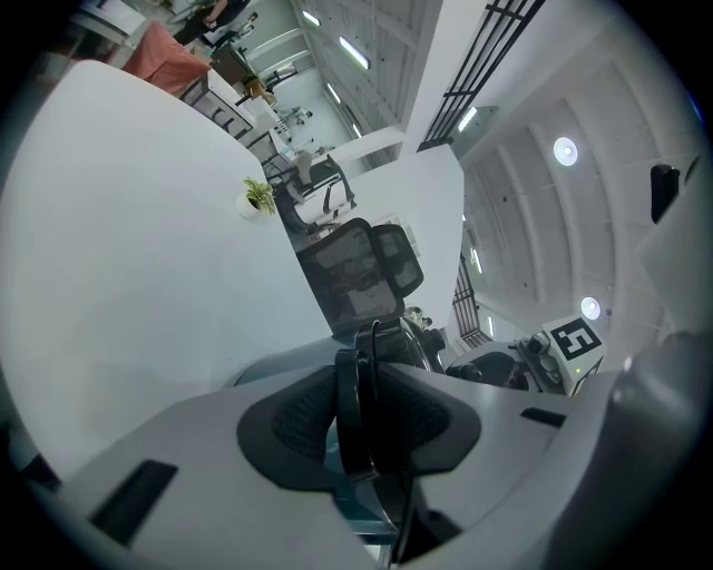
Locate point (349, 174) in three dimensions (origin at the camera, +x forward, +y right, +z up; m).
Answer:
(4.665, -0.118, 3.182)

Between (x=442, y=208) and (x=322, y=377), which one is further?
(x=442, y=208)

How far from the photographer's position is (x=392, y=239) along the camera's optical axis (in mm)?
769

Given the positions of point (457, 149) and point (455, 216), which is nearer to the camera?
point (455, 216)

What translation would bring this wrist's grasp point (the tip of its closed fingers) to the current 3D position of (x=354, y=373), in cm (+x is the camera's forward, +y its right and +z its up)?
(-1.4, -0.7, -0.5)

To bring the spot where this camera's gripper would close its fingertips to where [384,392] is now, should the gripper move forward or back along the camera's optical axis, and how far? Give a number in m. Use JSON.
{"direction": "back", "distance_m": 0.020}

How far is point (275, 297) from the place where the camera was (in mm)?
335

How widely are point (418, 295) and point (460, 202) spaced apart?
2.336 m

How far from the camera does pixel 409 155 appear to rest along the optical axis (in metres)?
3.179

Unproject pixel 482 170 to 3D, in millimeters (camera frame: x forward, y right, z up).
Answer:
(4171, 4257, 3545)

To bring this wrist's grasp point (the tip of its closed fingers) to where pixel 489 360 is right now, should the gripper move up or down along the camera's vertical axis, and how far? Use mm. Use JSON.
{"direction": "down", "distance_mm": 53}

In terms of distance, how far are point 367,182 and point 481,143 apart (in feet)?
11.856

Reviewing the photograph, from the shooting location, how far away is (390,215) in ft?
11.102

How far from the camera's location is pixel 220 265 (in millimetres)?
225

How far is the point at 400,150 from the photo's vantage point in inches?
115.53

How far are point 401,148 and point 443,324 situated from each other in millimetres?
4110

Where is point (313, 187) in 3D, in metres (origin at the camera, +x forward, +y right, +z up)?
(2.170, -0.553, 1.278)

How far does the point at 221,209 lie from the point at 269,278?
169 mm

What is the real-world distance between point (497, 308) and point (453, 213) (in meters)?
4.633

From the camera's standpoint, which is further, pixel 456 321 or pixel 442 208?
pixel 456 321

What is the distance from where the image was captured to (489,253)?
5.261 m

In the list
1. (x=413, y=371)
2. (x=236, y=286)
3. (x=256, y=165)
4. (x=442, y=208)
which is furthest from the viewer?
(x=442, y=208)

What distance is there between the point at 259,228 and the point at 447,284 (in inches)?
158.32

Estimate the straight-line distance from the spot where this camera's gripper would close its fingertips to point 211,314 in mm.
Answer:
206

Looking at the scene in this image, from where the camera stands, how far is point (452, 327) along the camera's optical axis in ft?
16.476

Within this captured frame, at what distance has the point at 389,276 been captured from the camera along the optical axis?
31.05 inches

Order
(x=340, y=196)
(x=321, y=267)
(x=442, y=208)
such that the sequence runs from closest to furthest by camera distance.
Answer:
(x=321, y=267)
(x=340, y=196)
(x=442, y=208)
